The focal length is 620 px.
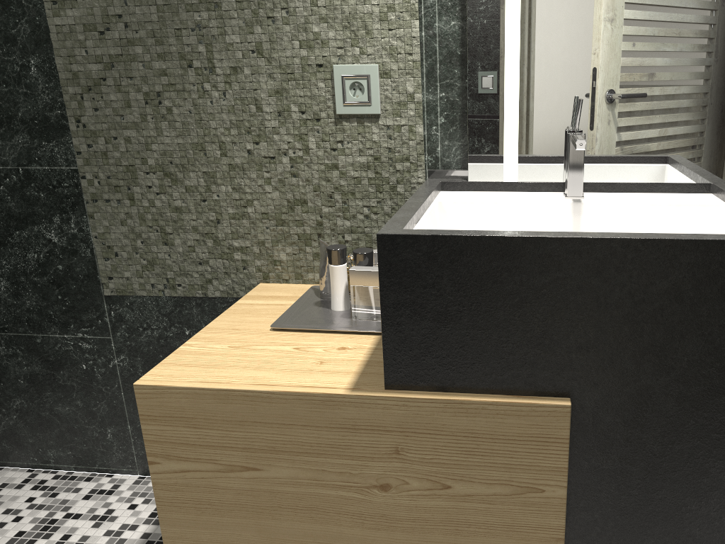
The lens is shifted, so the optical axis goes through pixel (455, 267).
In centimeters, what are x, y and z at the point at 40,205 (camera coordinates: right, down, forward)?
(-127, -19, 189)

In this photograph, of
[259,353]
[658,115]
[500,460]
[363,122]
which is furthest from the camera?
[363,122]

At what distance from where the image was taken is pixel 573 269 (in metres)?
1.12

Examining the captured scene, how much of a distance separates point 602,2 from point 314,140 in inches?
32.9

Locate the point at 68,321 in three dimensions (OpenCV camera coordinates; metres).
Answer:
(-1.25, 0.17, 2.00)

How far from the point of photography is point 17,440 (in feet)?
7.14

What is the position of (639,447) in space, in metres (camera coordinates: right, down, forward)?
(0.36, 0.35, 1.21)

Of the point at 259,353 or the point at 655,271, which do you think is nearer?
the point at 655,271

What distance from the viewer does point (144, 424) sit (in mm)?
1306

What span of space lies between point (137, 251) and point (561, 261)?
1.40 meters

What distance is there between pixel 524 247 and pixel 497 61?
66 cm

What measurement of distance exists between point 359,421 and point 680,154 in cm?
104

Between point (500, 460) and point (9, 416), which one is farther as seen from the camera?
point (9, 416)

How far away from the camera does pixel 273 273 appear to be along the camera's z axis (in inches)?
73.5

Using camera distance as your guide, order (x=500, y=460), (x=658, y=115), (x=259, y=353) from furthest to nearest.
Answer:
(x=658, y=115) → (x=259, y=353) → (x=500, y=460)

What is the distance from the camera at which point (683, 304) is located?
1.12 m

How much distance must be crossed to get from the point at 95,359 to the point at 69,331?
121 millimetres

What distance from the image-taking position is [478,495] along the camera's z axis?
126 cm

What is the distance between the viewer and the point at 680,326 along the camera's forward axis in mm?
1132

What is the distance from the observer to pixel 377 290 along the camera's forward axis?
20157 millimetres

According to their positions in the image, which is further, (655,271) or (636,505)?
(636,505)

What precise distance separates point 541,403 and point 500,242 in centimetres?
32

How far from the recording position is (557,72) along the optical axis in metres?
1.56
